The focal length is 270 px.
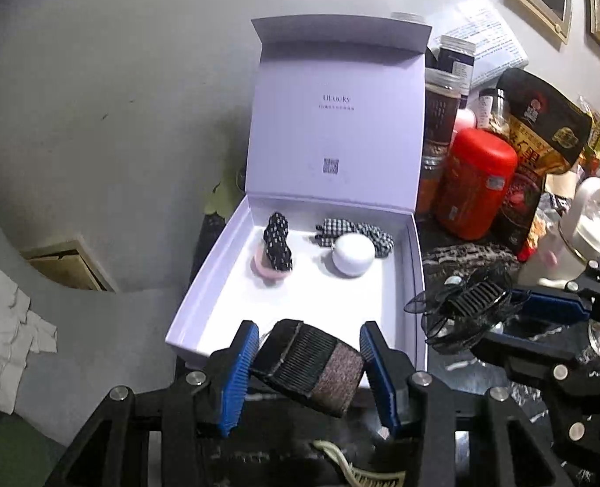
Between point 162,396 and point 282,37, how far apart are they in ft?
1.320

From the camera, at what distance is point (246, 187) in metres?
0.359

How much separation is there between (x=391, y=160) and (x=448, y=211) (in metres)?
0.130

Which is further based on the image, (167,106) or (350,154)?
(167,106)

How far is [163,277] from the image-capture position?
0.705 metres

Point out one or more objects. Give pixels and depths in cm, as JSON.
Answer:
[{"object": "black-and-white gingham scrunchie", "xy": [380, 241], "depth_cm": 32.7}, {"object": "cream comb", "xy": [362, 477], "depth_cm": 15.6}, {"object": "open pale lilac gift box", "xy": [399, 280], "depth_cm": 31.4}, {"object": "white dome", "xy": [353, 256], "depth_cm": 30.5}, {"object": "broad black hair clip", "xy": [309, 370], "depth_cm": 8.7}]

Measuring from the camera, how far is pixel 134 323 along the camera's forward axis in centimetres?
58.8

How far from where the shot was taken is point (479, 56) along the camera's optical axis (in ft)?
1.014

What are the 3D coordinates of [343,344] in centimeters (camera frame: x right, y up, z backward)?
(1.6, -3.8, -9.5)

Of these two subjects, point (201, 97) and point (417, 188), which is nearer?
point (417, 188)

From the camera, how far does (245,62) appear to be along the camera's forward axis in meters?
0.375

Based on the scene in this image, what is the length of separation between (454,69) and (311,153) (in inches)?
10.37

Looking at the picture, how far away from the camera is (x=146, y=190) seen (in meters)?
0.517

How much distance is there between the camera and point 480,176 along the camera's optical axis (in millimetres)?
291

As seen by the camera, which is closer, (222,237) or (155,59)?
(222,237)

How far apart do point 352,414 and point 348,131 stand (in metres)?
0.317

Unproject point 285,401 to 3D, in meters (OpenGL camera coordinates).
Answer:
(-0.015, -0.148, -0.222)

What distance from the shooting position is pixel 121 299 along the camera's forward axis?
63.9cm
